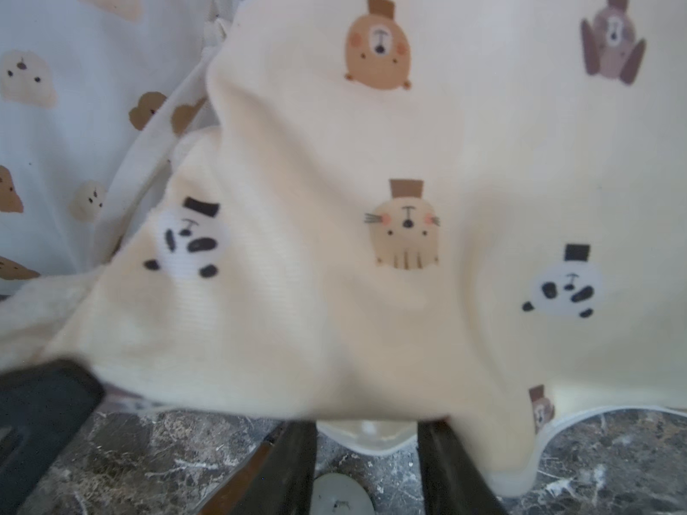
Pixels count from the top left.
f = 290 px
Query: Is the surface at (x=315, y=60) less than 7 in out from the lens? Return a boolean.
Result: True
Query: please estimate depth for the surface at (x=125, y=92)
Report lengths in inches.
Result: 8.7 in
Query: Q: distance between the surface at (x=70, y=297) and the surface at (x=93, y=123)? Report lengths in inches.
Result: 7.4 in
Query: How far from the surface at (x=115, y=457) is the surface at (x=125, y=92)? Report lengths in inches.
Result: 12.9 in
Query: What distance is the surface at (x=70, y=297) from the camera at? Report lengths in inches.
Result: 3.6 in
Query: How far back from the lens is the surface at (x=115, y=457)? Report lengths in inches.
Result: 12.5 in
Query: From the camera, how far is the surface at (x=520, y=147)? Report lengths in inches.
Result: 4.5 in
